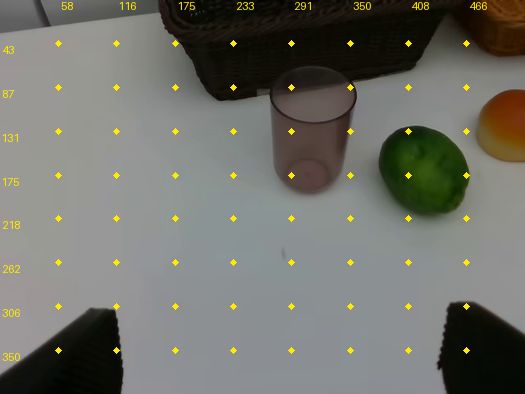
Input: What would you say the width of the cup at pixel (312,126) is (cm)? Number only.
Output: 6.7
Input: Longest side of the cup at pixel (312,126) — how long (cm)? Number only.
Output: 11.8
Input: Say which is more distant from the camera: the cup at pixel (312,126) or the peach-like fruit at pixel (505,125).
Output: peach-like fruit
